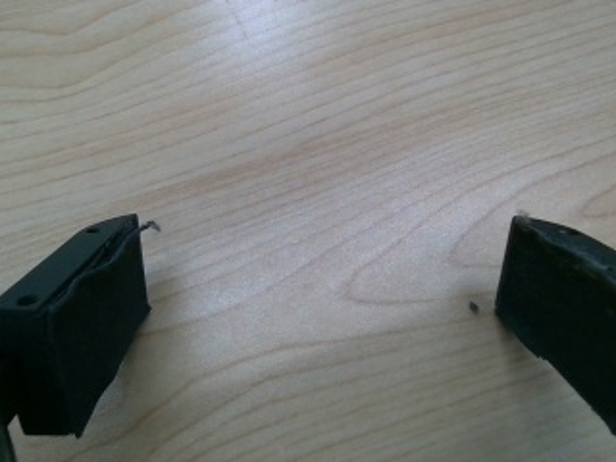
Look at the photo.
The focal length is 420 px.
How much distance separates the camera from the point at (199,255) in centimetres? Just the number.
10.4
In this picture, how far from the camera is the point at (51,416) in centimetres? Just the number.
6.1
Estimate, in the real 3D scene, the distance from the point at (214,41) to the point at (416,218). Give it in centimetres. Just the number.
8.9
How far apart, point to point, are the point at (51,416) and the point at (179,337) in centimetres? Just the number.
3.6
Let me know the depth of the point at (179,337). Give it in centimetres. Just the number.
9.5
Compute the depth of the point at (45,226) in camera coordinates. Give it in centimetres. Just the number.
10.5
